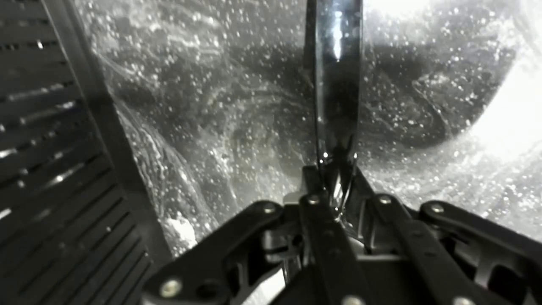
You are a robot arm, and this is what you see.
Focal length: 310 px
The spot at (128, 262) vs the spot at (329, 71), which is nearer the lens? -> The spot at (329, 71)
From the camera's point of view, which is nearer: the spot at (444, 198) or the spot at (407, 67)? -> The spot at (407, 67)
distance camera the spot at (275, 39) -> 6.3 in
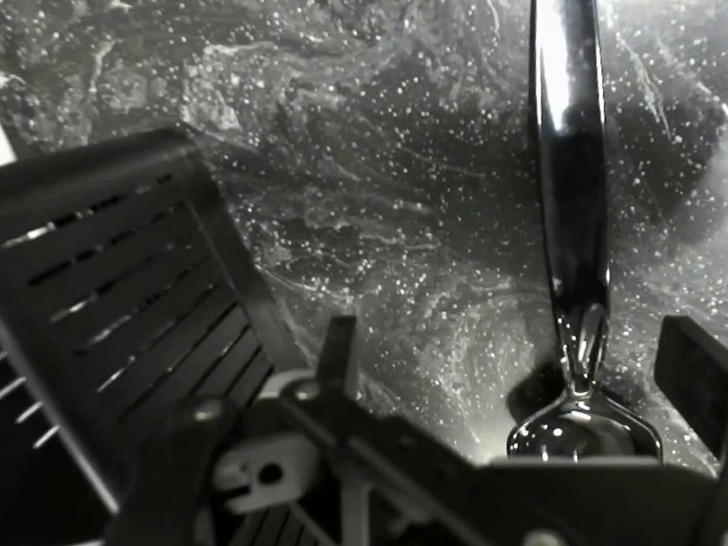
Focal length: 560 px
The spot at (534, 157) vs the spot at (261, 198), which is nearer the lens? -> The spot at (534, 157)
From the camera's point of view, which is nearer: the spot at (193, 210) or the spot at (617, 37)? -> The spot at (617, 37)
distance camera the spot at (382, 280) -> 8.6 in
